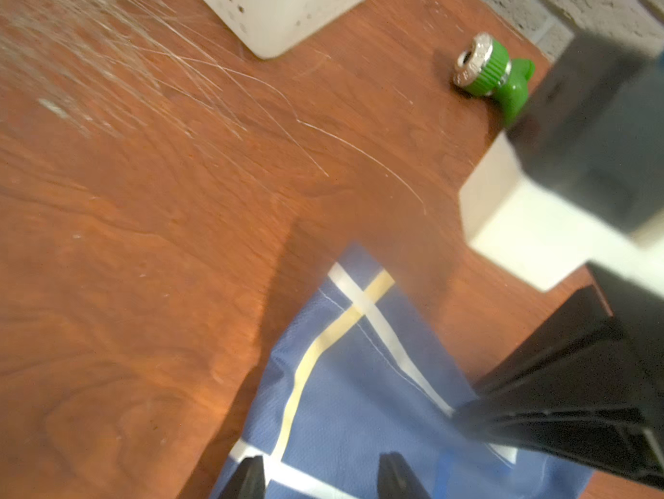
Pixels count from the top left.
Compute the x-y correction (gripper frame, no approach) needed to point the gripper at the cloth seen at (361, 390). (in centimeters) Right: 2.2 cm, then down: 6.0 cm
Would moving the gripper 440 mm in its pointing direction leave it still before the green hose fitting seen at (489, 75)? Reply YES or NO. NO
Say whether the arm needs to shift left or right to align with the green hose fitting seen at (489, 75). Right
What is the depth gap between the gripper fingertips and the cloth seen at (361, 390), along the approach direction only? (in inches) 3.3 in
